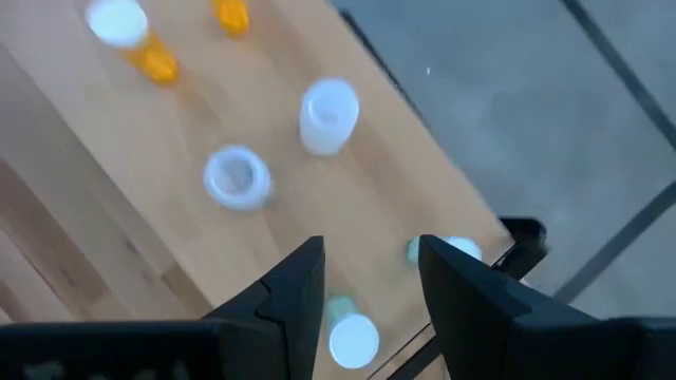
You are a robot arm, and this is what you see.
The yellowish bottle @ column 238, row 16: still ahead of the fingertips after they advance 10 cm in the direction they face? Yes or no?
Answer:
Yes
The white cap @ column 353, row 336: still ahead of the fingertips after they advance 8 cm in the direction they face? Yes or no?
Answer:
No
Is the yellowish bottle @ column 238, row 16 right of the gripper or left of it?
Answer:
Left
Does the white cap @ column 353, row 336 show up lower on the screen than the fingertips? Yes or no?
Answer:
Yes
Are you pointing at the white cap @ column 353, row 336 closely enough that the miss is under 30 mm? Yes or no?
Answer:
No
